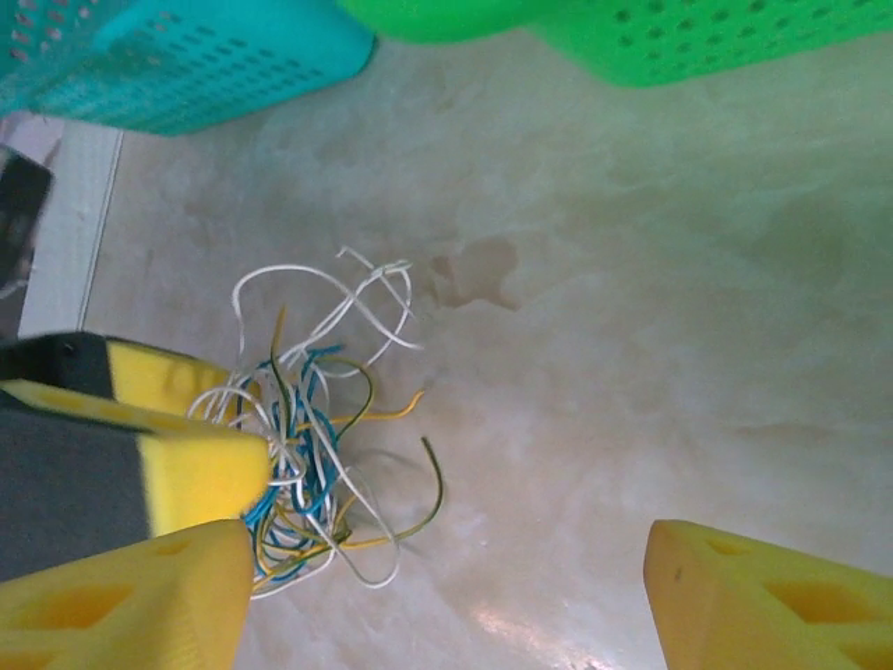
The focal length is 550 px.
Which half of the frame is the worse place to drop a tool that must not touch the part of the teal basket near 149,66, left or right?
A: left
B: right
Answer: A: left
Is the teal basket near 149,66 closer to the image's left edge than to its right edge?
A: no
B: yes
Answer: B: yes
